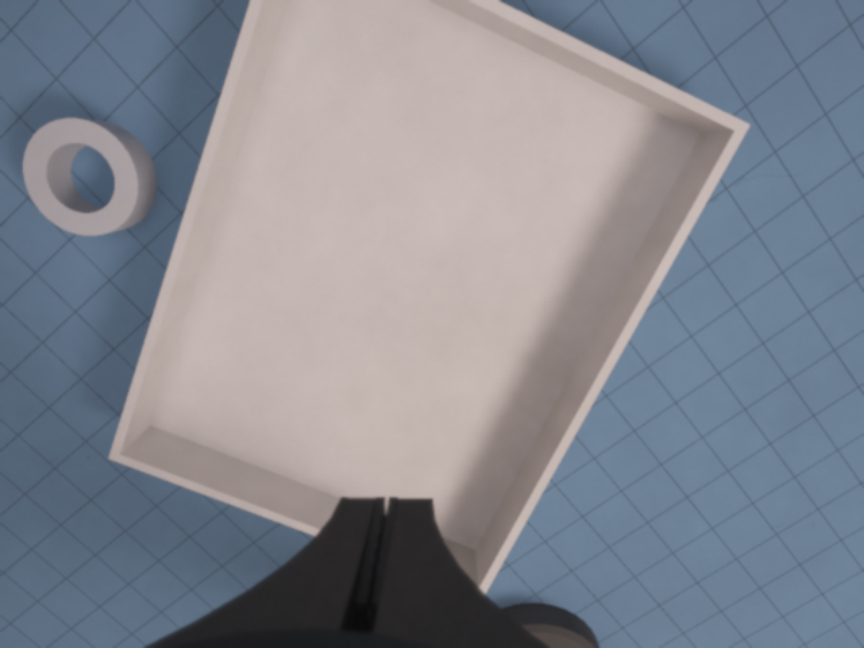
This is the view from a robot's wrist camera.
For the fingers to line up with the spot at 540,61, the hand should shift 5 centimetres to the right.
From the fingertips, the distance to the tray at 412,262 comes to 20 centimetres.
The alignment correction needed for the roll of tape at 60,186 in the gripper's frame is 17 centimetres to the left and 6 centimetres up.
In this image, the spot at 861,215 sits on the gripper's right.
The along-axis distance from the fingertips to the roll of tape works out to 19 centimetres.
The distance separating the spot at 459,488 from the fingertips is 23 centimetres.
